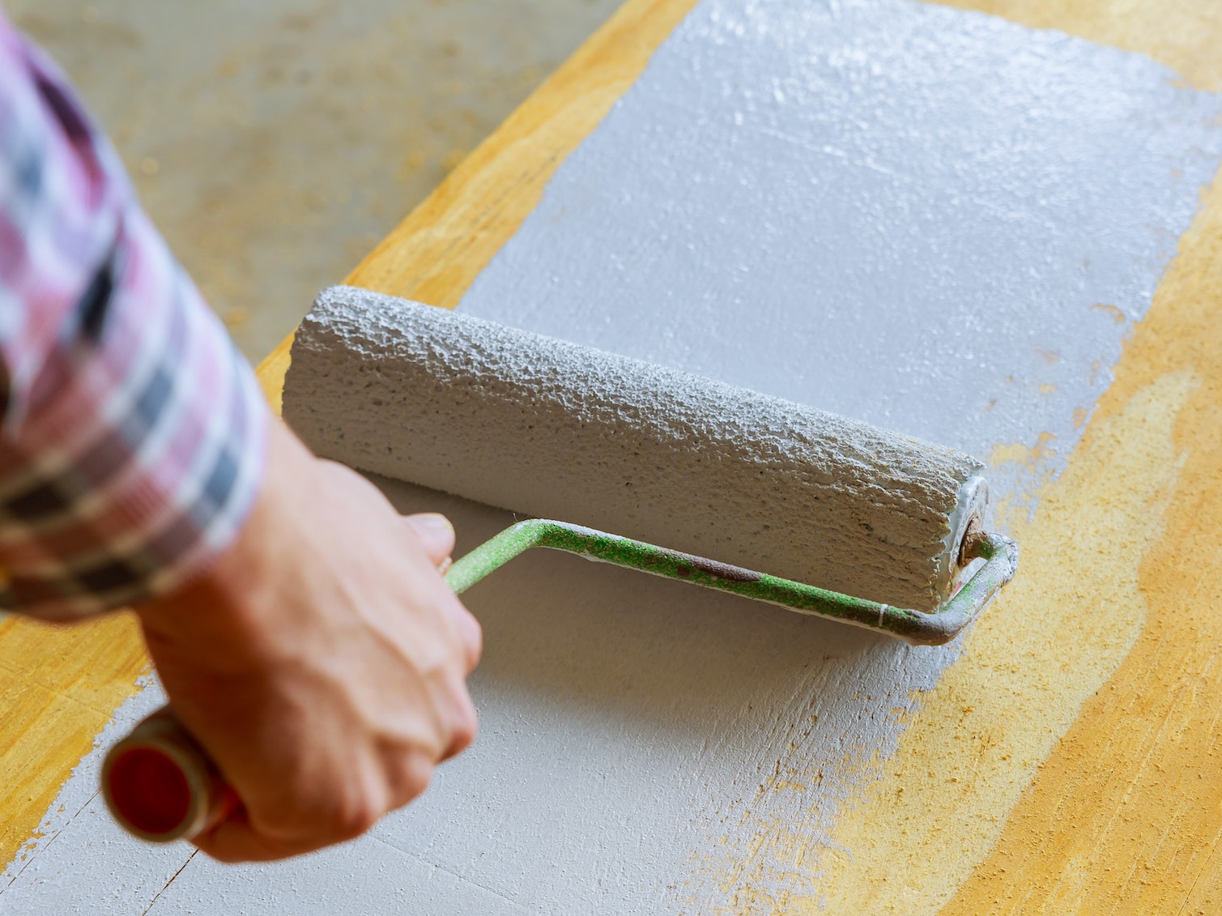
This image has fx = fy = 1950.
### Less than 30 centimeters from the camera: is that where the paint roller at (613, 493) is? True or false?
false

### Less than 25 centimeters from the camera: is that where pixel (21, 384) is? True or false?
false

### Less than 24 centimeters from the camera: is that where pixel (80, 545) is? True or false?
false

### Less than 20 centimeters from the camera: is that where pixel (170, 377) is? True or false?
false

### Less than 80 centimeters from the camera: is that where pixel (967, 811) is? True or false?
true

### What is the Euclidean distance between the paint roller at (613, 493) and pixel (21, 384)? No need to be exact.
Best guess: 27 centimeters.

